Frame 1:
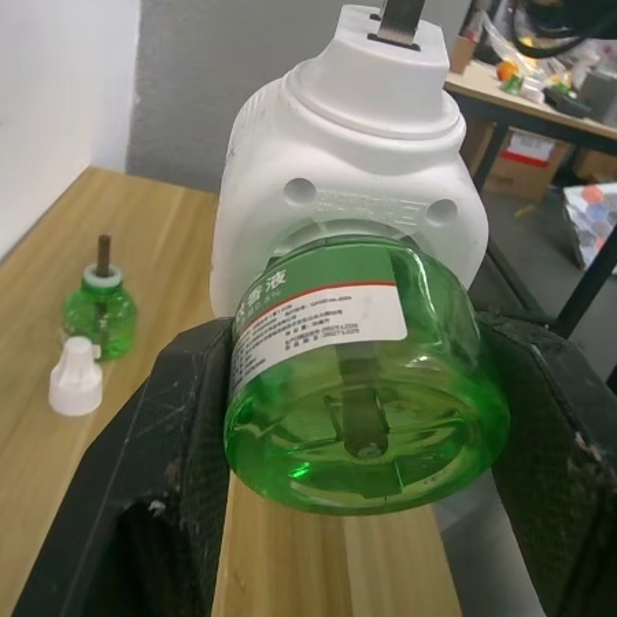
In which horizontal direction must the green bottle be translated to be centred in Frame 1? left
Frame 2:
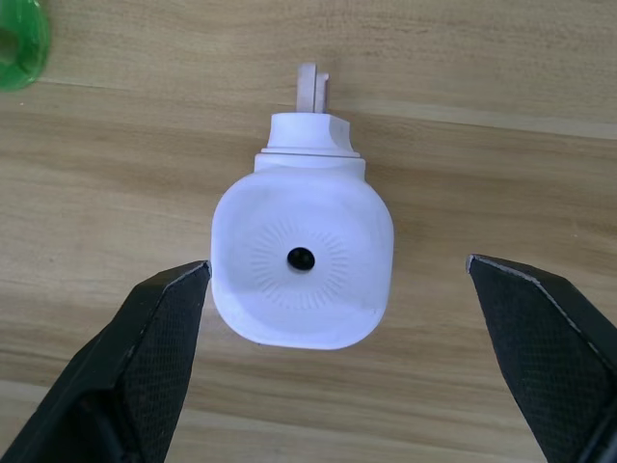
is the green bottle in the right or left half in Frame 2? left
